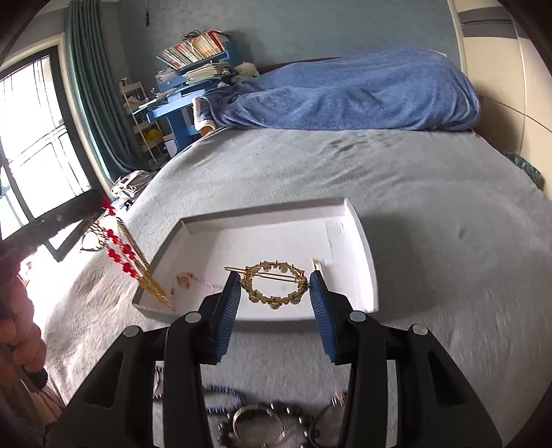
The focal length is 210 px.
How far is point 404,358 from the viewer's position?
0.053m

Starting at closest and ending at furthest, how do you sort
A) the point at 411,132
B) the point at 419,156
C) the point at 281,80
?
the point at 419,156 < the point at 411,132 < the point at 281,80

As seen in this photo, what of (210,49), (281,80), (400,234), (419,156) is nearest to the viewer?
(400,234)

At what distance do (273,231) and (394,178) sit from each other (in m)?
0.288

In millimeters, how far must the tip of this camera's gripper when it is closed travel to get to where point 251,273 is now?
17

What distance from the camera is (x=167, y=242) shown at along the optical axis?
322 millimetres

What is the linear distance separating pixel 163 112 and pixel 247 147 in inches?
46.45

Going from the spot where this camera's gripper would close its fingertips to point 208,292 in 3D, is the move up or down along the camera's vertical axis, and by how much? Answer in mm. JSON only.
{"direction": "down", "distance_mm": 52}

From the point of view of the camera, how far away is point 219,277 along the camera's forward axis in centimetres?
28.2

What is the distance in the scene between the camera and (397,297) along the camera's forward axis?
0.202 metres

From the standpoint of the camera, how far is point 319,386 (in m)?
0.151

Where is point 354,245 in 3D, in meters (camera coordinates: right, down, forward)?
(0.109, 0.025, 0.270)

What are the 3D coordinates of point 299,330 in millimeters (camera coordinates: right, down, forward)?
(26, 105, 195)

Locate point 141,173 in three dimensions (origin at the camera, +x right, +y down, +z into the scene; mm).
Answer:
(-1080, -433, 1463)

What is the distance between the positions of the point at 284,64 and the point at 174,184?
135.2 cm

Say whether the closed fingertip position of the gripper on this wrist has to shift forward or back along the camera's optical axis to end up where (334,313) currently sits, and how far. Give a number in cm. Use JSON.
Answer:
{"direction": "back", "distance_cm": 4.9}

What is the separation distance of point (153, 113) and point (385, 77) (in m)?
1.655

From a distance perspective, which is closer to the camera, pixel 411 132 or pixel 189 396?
pixel 189 396

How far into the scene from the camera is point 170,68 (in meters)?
1.286

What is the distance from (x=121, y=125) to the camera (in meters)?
1.487

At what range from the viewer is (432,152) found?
469 millimetres

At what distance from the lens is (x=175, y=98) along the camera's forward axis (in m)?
1.241

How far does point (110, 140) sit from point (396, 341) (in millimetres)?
2181

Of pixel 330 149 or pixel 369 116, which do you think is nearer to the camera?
pixel 330 149

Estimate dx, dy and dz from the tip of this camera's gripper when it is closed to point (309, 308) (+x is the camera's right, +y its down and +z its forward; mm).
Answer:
(39, 55, 91)

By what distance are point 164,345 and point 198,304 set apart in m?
0.204

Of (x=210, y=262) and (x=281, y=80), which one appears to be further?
(x=281, y=80)
